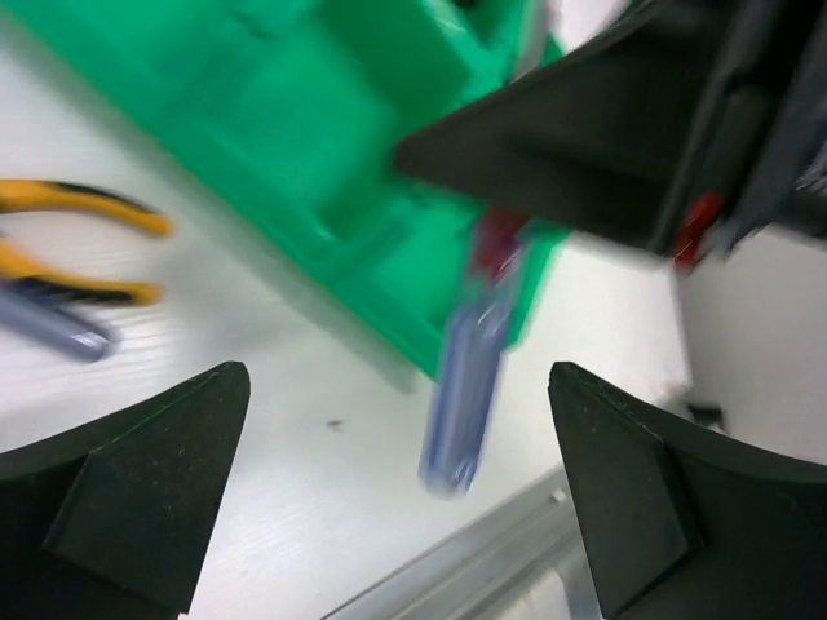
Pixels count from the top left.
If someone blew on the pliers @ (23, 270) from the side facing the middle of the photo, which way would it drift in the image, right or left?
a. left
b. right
a. left
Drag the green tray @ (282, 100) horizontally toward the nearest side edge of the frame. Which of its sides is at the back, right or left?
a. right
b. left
a. right
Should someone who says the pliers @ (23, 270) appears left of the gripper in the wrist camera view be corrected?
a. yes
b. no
b. no
